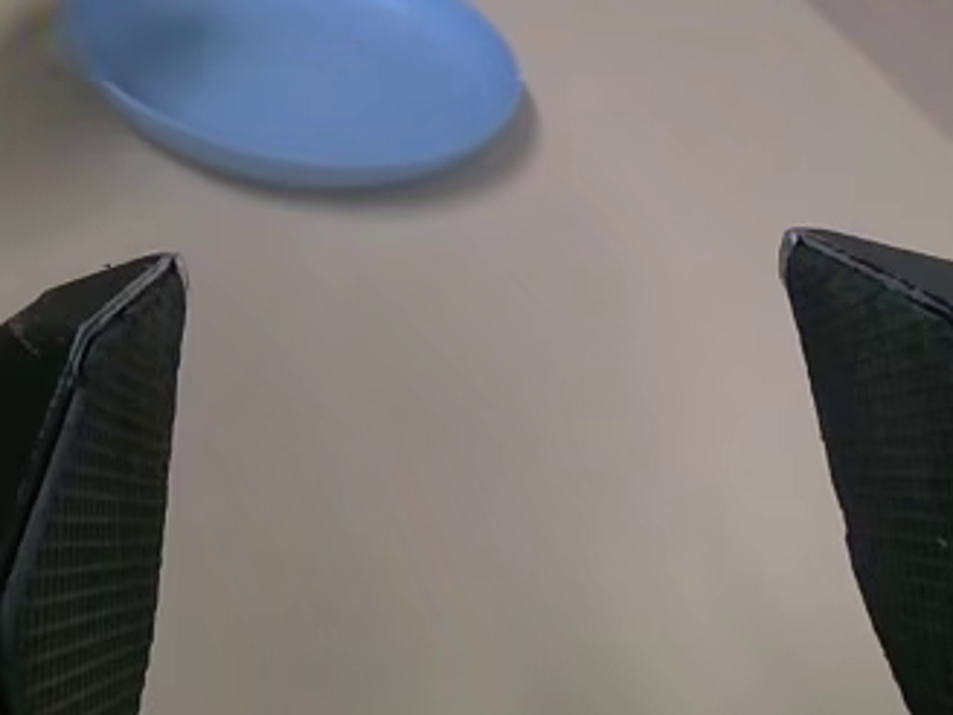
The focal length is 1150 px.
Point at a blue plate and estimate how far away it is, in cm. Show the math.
Position in the image: (294, 62)
Edges: (58, 23), (519, 100)
Apparent size = sqrt((519 - 58)^2 + (100 - 23)^2) = 467 px
Physical size ≈ 19.6 cm
Depth = focal length * physical size / apparent size = 1150 * 19.6 / 467 = 48.3 cm
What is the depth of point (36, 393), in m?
0.071
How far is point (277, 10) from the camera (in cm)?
55.3
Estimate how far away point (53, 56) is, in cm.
48.1
